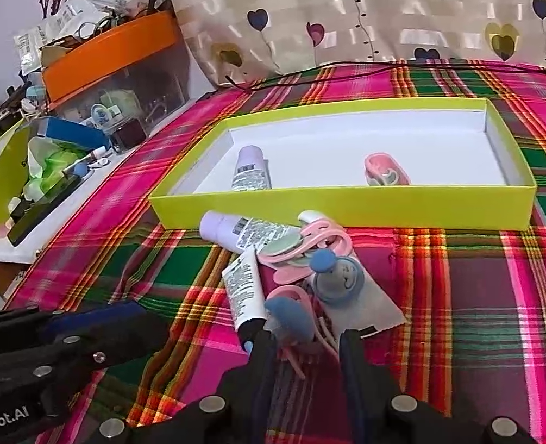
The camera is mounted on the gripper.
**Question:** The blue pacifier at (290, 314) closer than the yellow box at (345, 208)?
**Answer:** yes

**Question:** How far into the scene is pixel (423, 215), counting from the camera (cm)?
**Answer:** About 18.8 cm.

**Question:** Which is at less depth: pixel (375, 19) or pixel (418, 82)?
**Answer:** Should be pixel (418, 82).

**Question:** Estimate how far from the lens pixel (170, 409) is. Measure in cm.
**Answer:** Somewhere near 14.4 cm.

